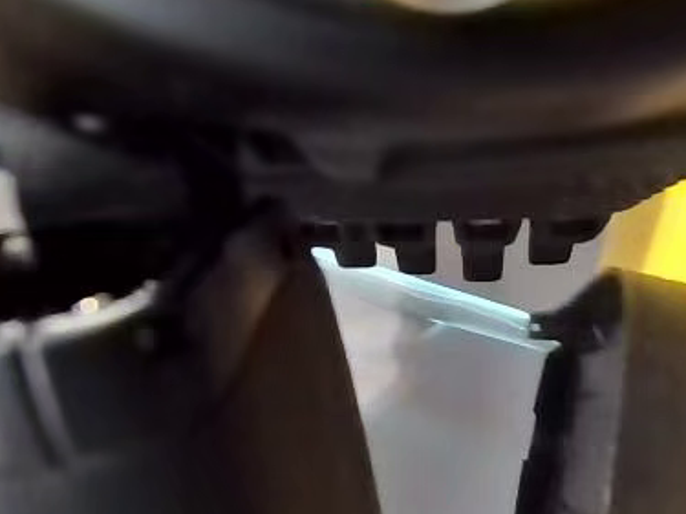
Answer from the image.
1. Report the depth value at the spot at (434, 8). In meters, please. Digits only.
0.050
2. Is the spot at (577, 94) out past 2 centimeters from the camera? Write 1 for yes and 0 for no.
1
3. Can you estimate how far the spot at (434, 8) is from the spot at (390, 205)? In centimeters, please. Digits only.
2.4
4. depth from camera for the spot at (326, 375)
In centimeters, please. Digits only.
6.7
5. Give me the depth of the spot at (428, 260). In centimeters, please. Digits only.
11.5
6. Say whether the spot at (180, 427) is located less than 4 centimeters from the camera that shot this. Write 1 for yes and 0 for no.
0
